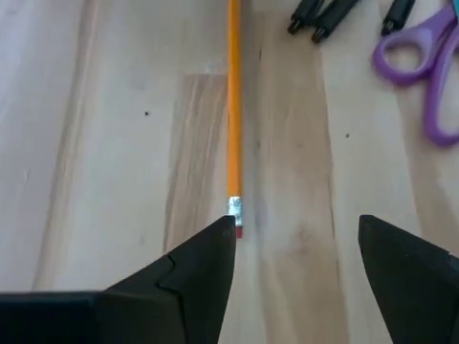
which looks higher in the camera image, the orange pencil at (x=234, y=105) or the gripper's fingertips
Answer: In the camera image, the orange pencil at (x=234, y=105) appears higher than the gripper's fingertips.
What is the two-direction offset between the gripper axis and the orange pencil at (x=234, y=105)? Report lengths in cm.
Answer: You'd move 3.0 centimetres left and 3.3 centimetres up.
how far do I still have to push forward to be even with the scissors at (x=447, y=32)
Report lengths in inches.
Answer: Approximately 4.9 inches.
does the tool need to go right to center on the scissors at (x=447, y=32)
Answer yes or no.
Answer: Yes.
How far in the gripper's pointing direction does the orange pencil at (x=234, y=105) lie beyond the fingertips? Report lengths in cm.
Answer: About 7.9 centimetres along the axis.
